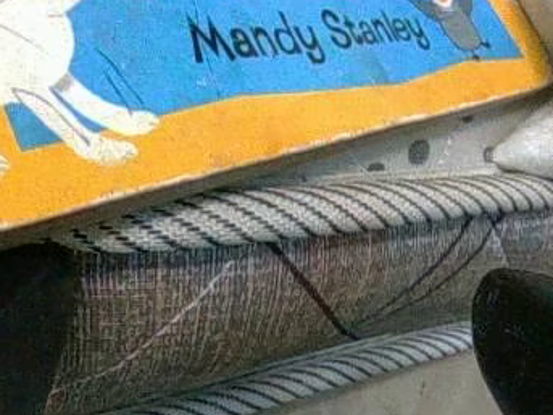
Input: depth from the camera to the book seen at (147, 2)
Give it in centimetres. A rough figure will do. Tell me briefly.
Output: 11 cm from the camera.
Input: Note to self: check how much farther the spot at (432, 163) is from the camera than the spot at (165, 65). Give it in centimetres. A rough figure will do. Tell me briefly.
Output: Something like 5 cm.
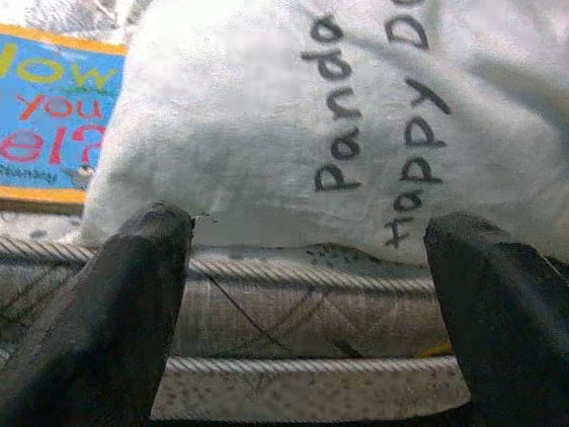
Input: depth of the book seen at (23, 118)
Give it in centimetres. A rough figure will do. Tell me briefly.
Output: 27 cm from the camera.
